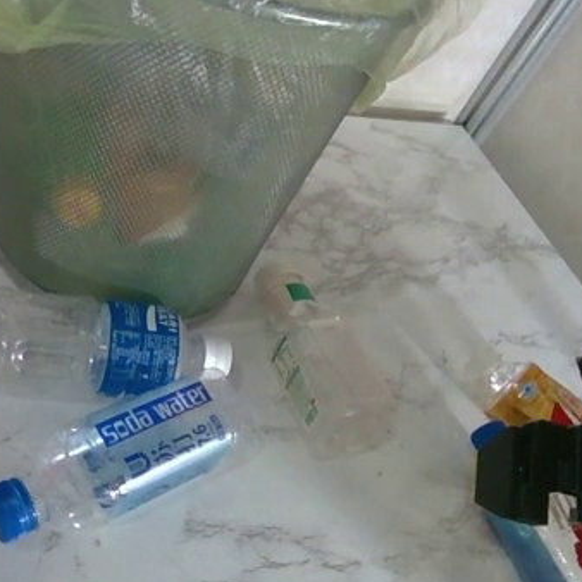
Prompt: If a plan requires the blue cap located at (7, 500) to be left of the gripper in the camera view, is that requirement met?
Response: yes

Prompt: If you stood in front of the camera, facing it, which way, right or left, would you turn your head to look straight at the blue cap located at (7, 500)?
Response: right

